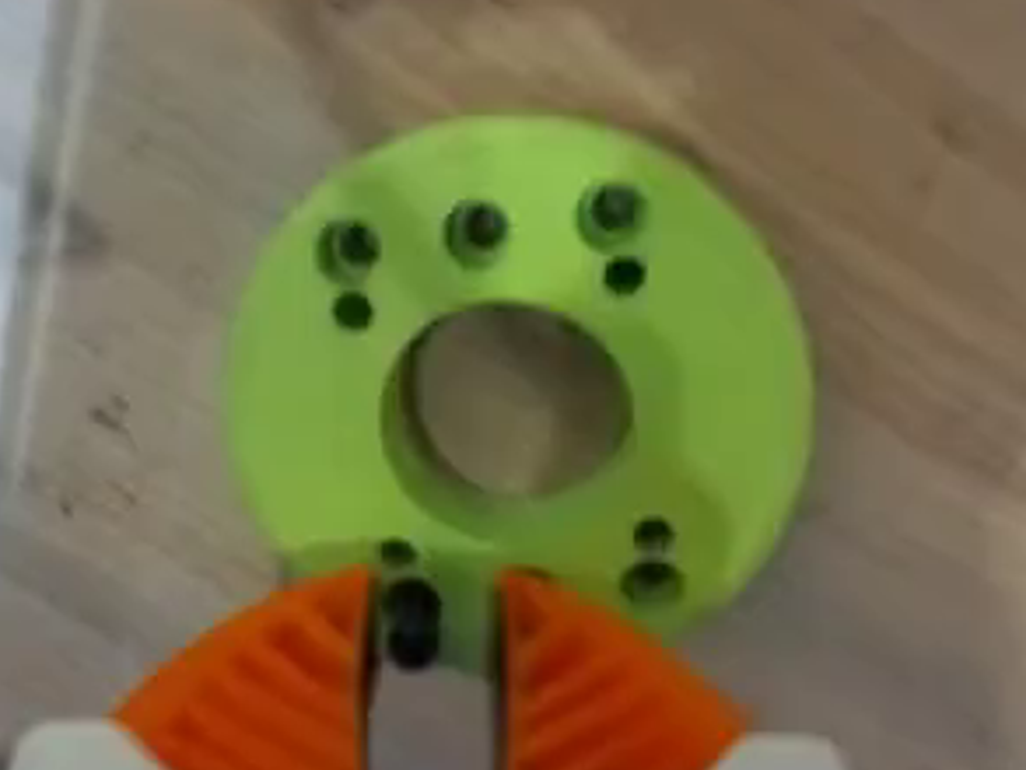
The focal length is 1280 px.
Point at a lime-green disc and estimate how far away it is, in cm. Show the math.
Location: (509, 211)
Edge pixels: (233, 438), (804, 333)
Span in the image = sqrt((804 - 233)^2 + (438 - 333)^2) = 581 px
Actual span ≈ 8.8 cm
Distance from the camera = focal length * actual span / span in the image = 1280 * 8.8 / 581 = 19.4 cm
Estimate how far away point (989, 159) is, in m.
0.184
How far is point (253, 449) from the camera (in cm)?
20.0
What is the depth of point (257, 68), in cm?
20.1
